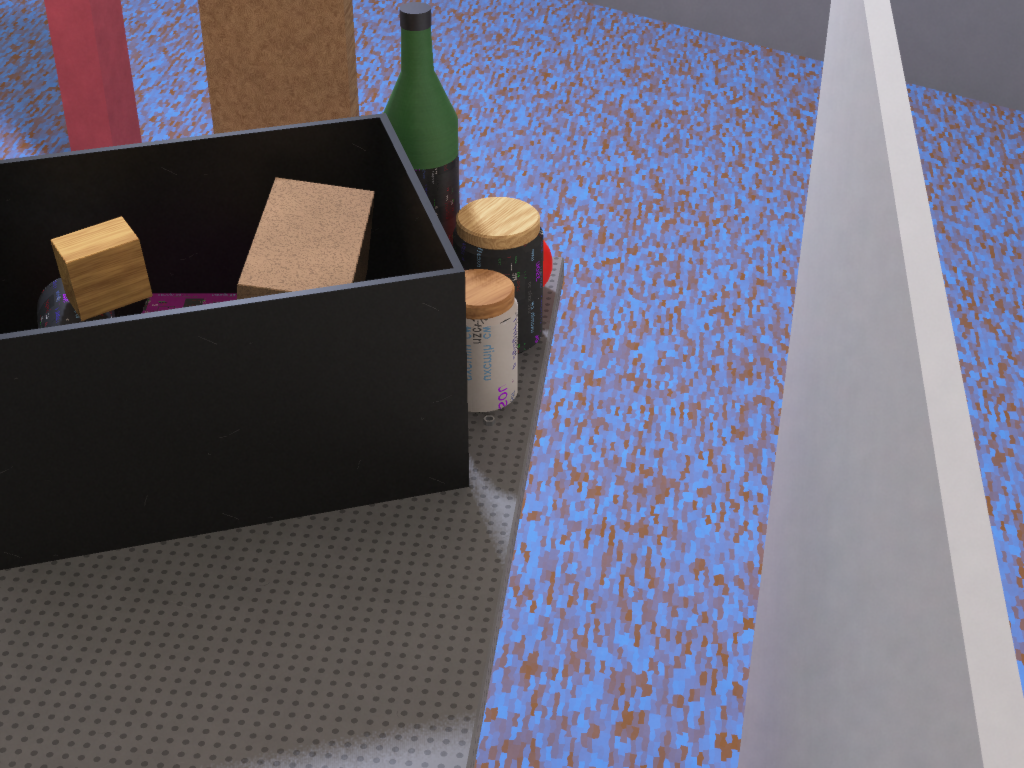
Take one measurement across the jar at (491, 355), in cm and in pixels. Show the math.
Real size ≈ 13.1 cm
Endpoints: (490, 270), (493, 411)
Apparent size = √((493 - 490)² + (411 - 270)²) = 141 px
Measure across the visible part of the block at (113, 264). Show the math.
Real size ≈ 6.8 cm
Endpoints: (62, 281), (142, 255)
Apparent size = √((142 - 62)² + (281 - 255)²) = 84 px
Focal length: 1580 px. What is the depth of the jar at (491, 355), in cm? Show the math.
Distance = focal length · real size / apparent size = 1580 · 13.1 / 141 = 146.8 cm
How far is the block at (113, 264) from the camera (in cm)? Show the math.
Distance = focal length · real size / apparent size = 1580 · 6.8 / 84 = 127.9 cm
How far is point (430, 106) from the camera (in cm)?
152.6
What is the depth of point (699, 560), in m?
2.685
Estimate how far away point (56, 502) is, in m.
1.274
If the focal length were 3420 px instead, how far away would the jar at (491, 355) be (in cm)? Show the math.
Distance = focal length · real size / apparent size = 3420 · 13.1 / 141 = 317.7 cm
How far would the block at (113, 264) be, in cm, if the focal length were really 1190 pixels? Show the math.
Distance = focal length · real size / apparent size = 1190 · 6.8 / 84 = 96.3 cm
